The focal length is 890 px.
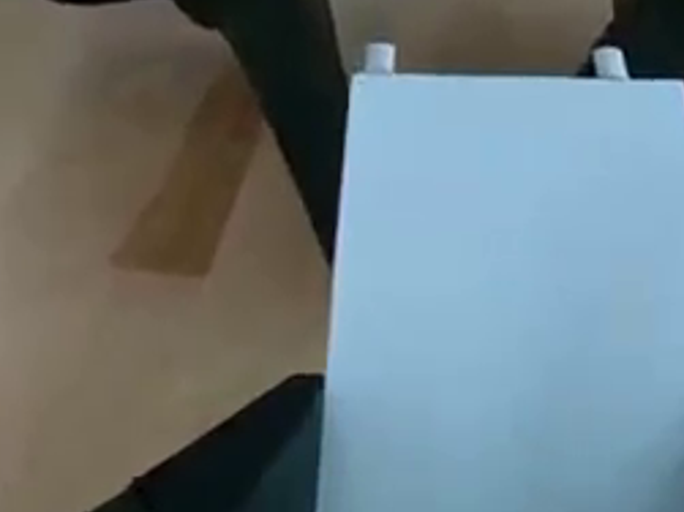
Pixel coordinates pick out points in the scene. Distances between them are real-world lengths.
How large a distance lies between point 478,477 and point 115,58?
145 millimetres

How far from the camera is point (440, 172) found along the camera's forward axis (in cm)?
11.1

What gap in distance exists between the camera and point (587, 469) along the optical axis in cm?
8.9

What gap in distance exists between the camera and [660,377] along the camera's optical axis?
0.093 m

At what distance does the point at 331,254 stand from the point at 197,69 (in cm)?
6.3

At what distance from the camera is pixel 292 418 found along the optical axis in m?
0.089

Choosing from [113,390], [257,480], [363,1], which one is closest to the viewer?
[257,480]

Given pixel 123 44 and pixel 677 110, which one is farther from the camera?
pixel 123 44

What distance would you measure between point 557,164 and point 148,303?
8.8cm

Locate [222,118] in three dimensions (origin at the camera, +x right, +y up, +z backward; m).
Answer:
(-0.024, 0.028, -0.189)

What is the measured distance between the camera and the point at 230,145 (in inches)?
7.30

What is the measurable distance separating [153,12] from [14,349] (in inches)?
3.30

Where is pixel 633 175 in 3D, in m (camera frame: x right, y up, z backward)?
(0.036, 0.010, -0.107)

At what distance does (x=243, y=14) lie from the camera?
5.70 inches

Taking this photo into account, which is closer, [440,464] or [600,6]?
[440,464]

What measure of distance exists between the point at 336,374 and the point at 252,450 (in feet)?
0.058

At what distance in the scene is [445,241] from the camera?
4.14 inches

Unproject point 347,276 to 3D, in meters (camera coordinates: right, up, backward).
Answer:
(0.001, -0.002, -0.104)

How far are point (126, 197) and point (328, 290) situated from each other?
0.046 m

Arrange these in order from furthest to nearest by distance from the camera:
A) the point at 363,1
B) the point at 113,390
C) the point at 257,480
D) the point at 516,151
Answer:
the point at 363,1
the point at 113,390
the point at 516,151
the point at 257,480

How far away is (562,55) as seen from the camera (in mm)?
186

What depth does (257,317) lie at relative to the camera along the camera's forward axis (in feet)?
0.536

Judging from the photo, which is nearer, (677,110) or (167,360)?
(677,110)
